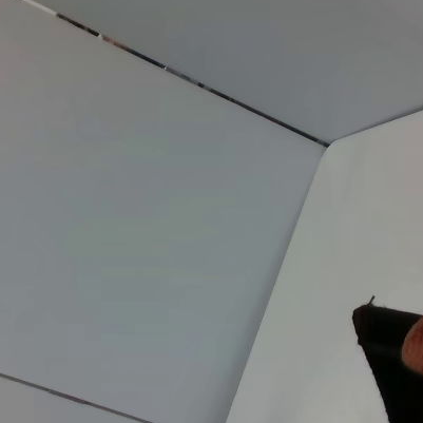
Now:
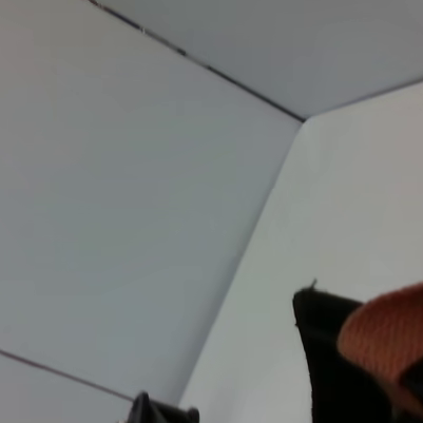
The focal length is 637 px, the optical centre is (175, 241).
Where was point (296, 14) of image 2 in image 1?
[314, 46]
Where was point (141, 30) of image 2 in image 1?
[164, 68]
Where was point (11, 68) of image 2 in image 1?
[43, 114]
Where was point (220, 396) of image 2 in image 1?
[262, 420]
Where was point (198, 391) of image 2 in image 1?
[239, 417]
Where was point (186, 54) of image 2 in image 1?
[204, 86]
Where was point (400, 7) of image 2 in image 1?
[414, 35]
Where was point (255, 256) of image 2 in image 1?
[288, 280]
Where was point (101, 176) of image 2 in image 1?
[133, 211]
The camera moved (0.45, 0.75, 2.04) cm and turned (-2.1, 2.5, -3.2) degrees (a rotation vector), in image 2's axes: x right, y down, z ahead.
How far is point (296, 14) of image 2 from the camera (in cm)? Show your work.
Match in image 1: (314, 46)
Lens distortion: small
Corrected for the turn = (314, 46) rotated by (2.1, -2.5, 3.2) degrees = (298, 29)
Parallax in y = 29 - 14 = 15 px
Pixels from centre = 29 - 241 = -212 px
Depth = (focal length * move down - pixels from centre * move ahead) / parallax = (637 * 0.75 - (-212) * 2.04) / 15 = (477.75 - (-432.48)) / 15 = 910.23 / 15 = 60.7 cm
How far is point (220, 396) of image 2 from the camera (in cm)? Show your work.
Match in image 1: (262, 420)
Lens distortion: small
Corrected for the turn = (262, 420) rotated by (2.1, -2.5, 3.2) degrees = (224, 398)
Parallax in x = 224 - 220 = 4 px, too small to triangulate
Depth: about 68.3 cm
